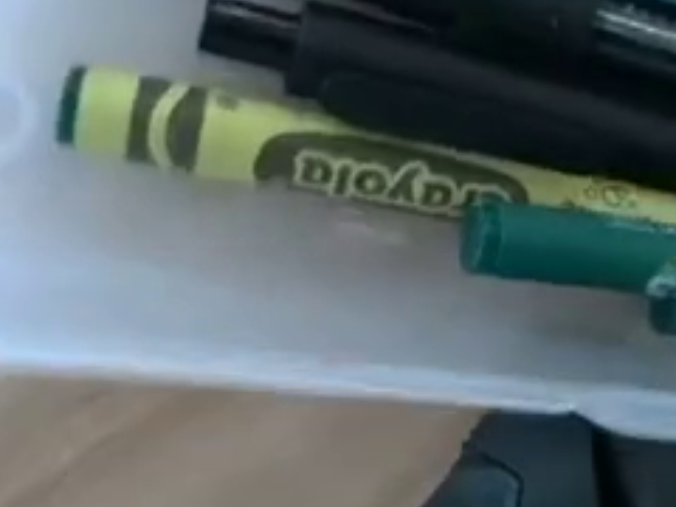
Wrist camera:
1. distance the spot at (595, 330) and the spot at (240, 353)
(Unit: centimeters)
About 4.3 centimeters.
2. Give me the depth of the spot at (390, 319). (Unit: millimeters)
Close to 108 millimeters.
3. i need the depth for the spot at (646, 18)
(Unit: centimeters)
Maybe 9.4 centimeters.
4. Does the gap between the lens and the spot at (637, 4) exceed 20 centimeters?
no
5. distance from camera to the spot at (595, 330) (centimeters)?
That's 11.0 centimeters.
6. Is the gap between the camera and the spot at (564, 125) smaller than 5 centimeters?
no
